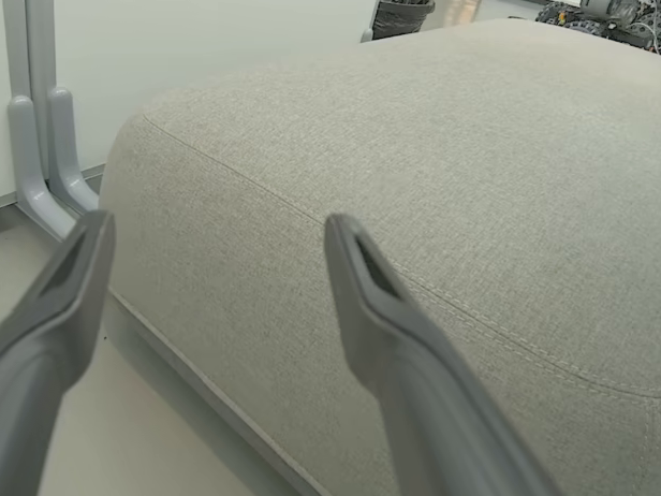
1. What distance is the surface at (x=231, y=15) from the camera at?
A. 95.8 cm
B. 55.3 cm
A
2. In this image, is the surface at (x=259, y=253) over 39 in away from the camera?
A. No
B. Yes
A
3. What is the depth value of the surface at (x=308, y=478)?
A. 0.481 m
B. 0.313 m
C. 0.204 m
A
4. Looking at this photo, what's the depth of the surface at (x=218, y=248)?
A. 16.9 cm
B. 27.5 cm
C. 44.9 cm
C
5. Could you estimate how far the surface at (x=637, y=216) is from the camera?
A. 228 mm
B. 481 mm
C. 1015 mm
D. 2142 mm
B
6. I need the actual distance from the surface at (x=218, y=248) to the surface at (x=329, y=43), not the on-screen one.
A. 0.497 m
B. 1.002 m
B
